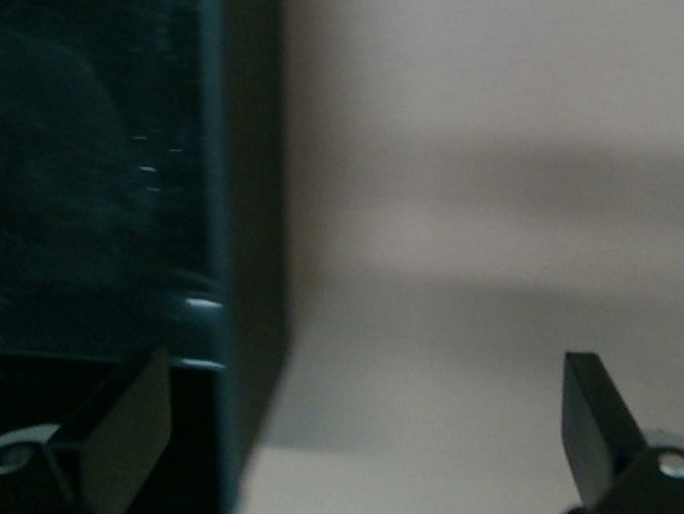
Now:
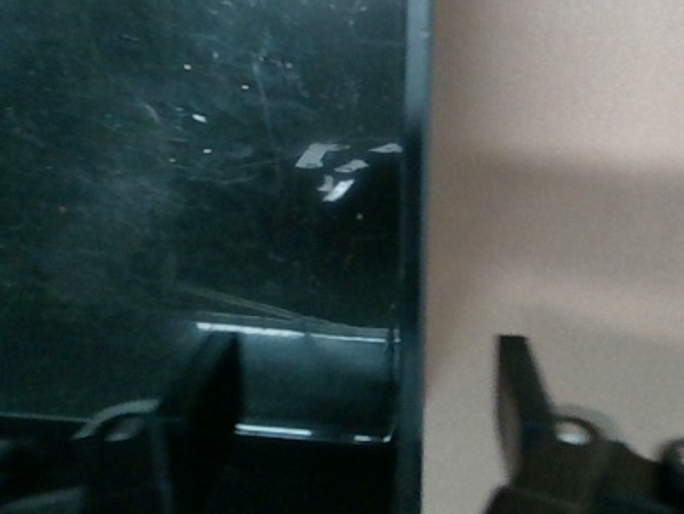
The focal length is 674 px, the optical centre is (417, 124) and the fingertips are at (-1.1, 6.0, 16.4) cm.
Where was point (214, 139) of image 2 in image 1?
[160, 182]
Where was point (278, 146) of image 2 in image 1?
[195, 186]
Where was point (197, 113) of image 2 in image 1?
[147, 166]
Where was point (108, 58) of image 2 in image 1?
[92, 131]
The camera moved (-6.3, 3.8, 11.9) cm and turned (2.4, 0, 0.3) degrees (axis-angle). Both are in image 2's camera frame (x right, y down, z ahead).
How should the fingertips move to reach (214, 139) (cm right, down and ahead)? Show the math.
Match in image 1: (160, 182)
Lens distortion: small
With the camera's turn undone = (160, 182) rotated by (-2.4, 0, -0.3) degrees = (159, 212)
Disparity in y = 212 - 139 = 73 px
Pixels from centre = 212 - 124 = 88 px
Depth = (focal length · move down - pixels from centre · move ahead) / disparity = (674 · 3.8 - 88 · 11.9) / 73 = (2561.2 - 1047.2) / 73 = 1514 / 73 = 20.7 cm
Right of the camera = (x - centre x) · depth / focal length = (214 - 417) · 20.7 / 674 = -6.2 cm
Down from the camera = (y - centre y) · depth / focal length = (139 - 124) · 20.7 / 674 = 0.5 cm
Offset = (right, down, depth) - fingertips = (-6.2, 0.5, 20.7) - (-1.1, 6.0, 16.4) = (-5.1, -5.5, 4.3) cm
Between the fingers? no
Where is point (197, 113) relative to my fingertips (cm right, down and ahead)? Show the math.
Match in image 1: (147, 166)
Lens distortion: small
With the camera's turn undone = (147, 166) rotated by (-2.4, 0, -0.3) degrees = (146, 196)
Disparity in y = 196 - 113 = 83 px
Pixels from centre = 196 - 124 = 72 px
Depth = (focal length · move down - pixels from centre · move ahead) / disparity = (674 · 3.8 - 72 · 11.9) / 83 = (2561.2 - 856.8) / 83 = 1704.4 / 83 = 20.5 cm
Right of the camera = (x - centre x) · depth / focal length = (197 - 417) · 20.5 / 674 = -6.7 cm
Down from the camera = (y - centre y) · depth / focal length = (113 - 124) · 20.5 / 674 = -0.3 cm
Offset = (right, down, depth) - fingertips = (-6.7, -0.3, 20.5) - (-1.1, 6.0, 16.4) = (-5.6, -6.3, 4.1) cm
Between the fingers? no
